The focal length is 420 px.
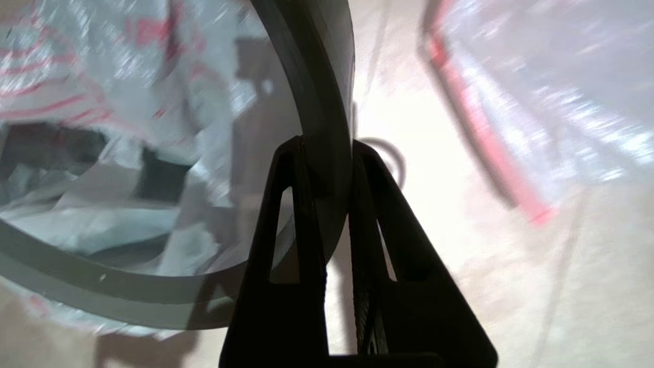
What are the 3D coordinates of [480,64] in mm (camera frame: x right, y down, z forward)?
(167, -132, 471)

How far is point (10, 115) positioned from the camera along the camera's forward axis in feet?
0.854

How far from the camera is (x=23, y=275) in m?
0.196

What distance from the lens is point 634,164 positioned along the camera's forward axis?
0.473m

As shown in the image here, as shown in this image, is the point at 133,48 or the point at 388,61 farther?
the point at 388,61

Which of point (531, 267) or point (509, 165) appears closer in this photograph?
point (509, 165)

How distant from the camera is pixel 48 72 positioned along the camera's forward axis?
260 millimetres

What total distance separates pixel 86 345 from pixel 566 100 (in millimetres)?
698

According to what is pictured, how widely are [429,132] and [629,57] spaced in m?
0.225

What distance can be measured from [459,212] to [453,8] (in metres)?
0.251

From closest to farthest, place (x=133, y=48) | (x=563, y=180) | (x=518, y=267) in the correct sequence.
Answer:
(x=133, y=48) < (x=563, y=180) < (x=518, y=267)

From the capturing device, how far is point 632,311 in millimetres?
585

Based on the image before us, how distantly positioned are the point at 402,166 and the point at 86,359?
519 millimetres

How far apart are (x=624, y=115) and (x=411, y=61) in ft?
0.796

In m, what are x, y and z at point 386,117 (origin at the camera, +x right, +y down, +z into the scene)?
(0.074, -0.087, 0.546)

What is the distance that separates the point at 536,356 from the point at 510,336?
4.4cm

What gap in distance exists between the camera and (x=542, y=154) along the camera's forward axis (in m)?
0.459

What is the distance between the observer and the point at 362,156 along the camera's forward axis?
0.117 metres

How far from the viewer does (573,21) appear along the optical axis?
0.466 m

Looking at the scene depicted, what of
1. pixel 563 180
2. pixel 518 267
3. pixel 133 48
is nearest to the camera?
pixel 133 48

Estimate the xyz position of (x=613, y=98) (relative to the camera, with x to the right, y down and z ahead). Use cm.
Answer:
(31.7, -9.6, 48.9)

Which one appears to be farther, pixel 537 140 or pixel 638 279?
pixel 638 279

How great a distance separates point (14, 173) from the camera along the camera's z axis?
0.267 metres
